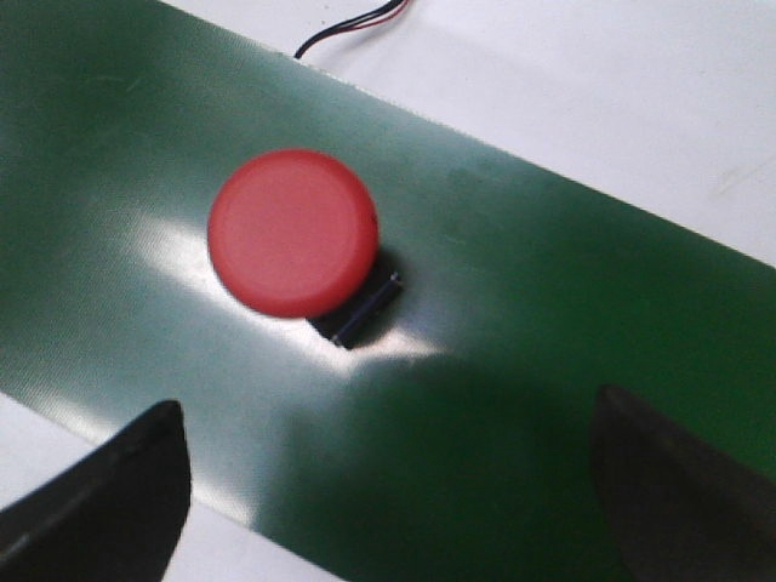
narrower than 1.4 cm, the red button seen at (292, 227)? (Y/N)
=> N.
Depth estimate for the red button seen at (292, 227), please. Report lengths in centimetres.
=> 12.5
